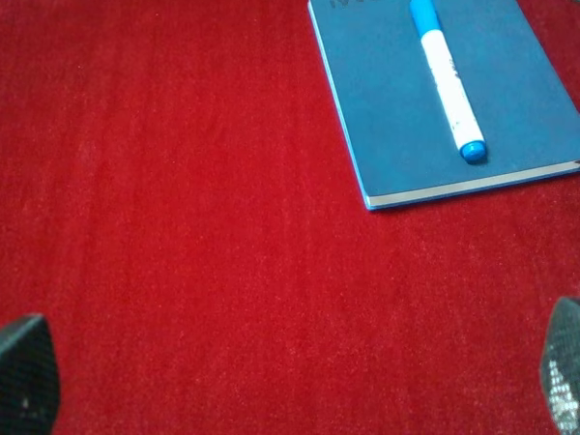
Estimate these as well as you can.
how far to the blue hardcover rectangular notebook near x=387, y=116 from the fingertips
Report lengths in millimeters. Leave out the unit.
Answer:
305
